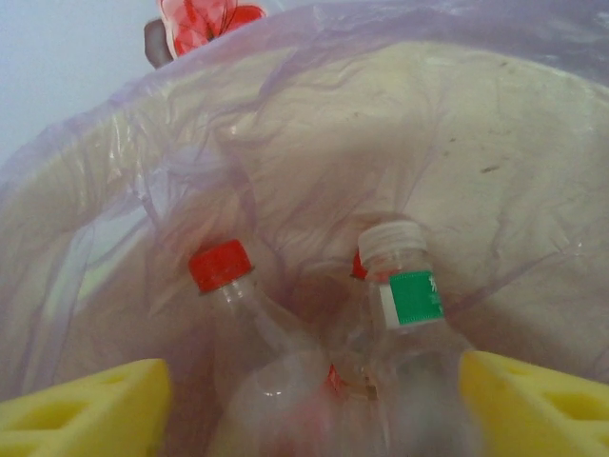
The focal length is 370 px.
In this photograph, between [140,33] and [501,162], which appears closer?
[501,162]

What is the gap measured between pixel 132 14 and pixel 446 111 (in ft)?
0.69

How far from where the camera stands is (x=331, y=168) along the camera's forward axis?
18.9cm

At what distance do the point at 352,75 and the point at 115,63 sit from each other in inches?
7.99

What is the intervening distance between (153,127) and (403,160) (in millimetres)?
118

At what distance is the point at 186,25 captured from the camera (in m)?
0.25

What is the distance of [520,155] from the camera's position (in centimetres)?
16.3

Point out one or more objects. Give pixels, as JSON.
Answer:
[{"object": "green-labelled bottle", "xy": [404, 290]}, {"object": "red-capped bottle", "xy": [220, 267]}]

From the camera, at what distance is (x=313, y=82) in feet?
0.49

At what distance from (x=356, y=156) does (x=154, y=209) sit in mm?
98

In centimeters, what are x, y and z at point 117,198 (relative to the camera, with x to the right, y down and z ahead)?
(-6.2, -1.0, 12.0)

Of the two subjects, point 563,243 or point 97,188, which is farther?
point 563,243

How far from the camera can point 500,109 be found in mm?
151

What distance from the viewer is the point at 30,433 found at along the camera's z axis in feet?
0.20

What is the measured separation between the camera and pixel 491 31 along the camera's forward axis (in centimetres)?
13.5

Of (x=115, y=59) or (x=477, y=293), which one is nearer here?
(x=477, y=293)

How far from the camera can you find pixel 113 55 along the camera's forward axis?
10.24 inches

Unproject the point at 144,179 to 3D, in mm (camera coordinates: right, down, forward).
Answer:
(-56, -17, 127)
